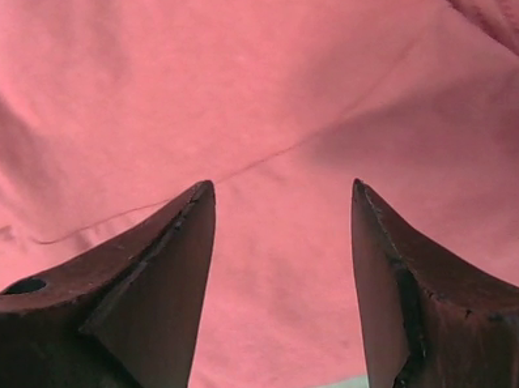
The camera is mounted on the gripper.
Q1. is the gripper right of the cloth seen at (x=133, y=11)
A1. Yes

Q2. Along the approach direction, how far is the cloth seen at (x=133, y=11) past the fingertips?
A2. 8.3 cm

